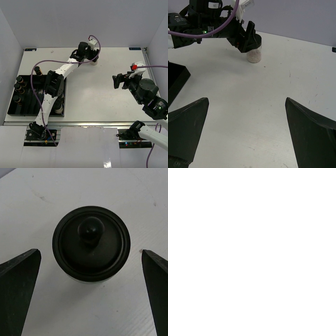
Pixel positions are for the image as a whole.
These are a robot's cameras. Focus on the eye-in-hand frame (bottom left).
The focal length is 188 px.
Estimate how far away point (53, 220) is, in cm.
26.5
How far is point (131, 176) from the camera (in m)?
0.286
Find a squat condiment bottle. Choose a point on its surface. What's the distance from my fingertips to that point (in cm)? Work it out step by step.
Where the fingertips would meet: pixel (90, 254), depth ≈ 14.9 cm
Squat condiment bottle: pixel (91, 243), depth ≈ 12.3 cm
Forward = object depth − fingertip depth = 12.3 − 14.9 = -2.6 cm
Right of the fingertips ≈ 0.2 cm
Down from the fingertips ≈ -1.0 cm
Distance = √(forward² + right² + down²) = √((-2.6)² + 0.2² + (-1.0)²) = 2.8 cm
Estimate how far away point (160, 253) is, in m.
0.254
